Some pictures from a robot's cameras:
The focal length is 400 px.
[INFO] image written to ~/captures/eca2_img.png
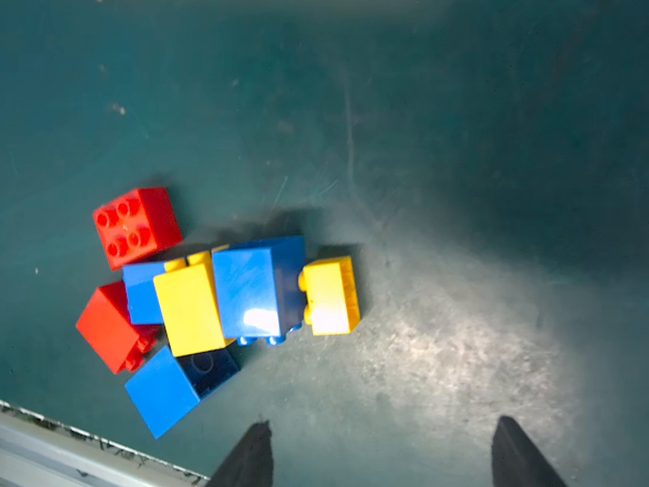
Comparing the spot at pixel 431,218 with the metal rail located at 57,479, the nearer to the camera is the spot at pixel 431,218.
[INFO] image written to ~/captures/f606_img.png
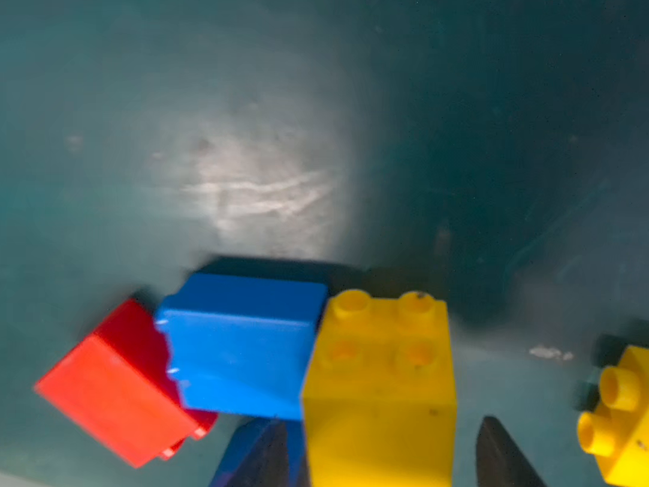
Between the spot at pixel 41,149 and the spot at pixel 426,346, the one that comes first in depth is the spot at pixel 426,346.
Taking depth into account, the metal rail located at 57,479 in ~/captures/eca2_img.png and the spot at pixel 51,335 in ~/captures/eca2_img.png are 97 millimetres apart.
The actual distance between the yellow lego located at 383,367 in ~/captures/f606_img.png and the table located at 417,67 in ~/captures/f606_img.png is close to 61 millimetres.
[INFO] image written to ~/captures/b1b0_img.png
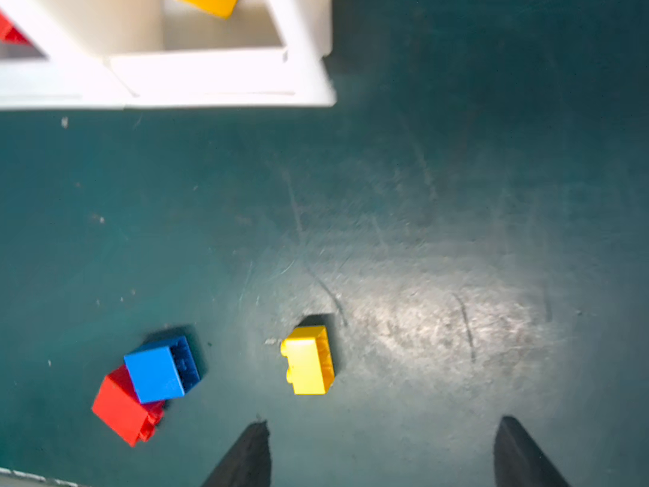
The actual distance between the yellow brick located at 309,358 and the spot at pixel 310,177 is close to 95 millimetres.
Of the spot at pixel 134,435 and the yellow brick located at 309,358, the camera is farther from the spot at pixel 134,435.
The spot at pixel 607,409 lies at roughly 192 millimetres from the camera.
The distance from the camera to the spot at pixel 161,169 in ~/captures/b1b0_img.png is 260 millimetres.
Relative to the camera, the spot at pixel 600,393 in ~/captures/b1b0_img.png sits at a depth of 191 millimetres.
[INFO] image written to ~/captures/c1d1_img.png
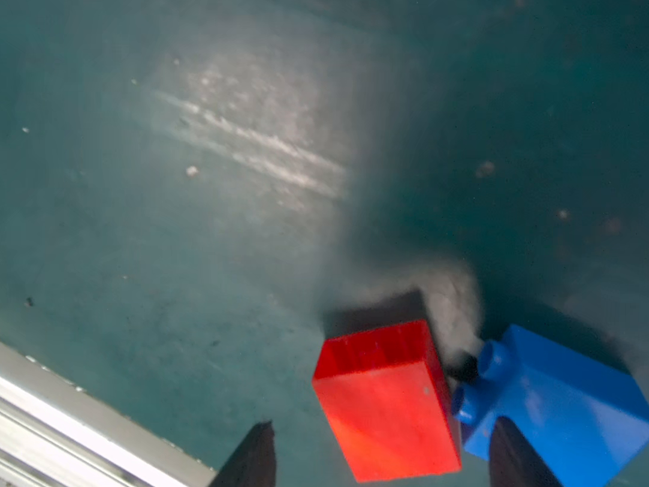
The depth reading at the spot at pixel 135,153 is 111 millimetres.
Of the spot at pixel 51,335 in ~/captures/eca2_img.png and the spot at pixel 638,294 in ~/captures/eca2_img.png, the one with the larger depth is the spot at pixel 51,335 in ~/captures/eca2_img.png.
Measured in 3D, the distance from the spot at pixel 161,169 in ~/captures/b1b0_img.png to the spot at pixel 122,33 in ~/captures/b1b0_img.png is 76 millimetres.
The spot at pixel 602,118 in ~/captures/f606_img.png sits 80 millimetres from the camera.
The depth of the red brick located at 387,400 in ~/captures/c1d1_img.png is 109 millimetres.
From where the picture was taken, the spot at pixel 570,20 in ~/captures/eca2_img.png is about 149 millimetres away.
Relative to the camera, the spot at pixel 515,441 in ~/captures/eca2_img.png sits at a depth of 82 millimetres.
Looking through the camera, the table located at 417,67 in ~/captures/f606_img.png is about 84 millimetres away.
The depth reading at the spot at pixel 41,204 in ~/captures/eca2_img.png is 282 millimetres.
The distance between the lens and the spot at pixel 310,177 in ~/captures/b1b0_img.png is 224 millimetres.
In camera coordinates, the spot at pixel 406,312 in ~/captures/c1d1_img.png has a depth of 114 millimetres.
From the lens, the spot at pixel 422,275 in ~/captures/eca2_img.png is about 189 millimetres away.
